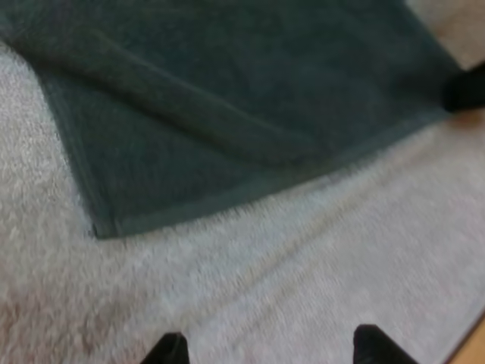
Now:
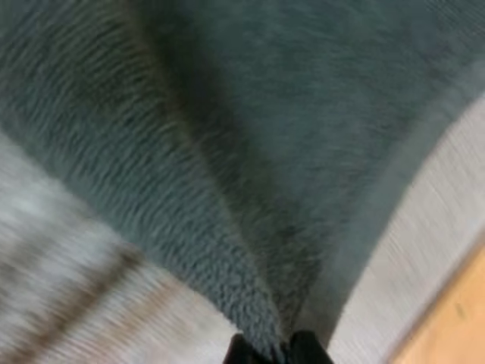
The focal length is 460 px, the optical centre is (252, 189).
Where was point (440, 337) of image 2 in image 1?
out of view
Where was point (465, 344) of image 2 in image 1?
out of view
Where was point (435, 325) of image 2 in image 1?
out of view
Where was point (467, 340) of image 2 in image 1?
out of view
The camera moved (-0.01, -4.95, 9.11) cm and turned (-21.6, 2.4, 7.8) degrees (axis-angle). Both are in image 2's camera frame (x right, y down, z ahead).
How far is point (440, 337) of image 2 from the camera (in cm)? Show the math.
Match in image 1: out of view, so can't triangulate
Depth by eye ≈ 23.7 cm
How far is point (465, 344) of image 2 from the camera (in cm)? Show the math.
Match in image 1: out of view, so can't triangulate
Depth by eye ≈ 24.7 cm
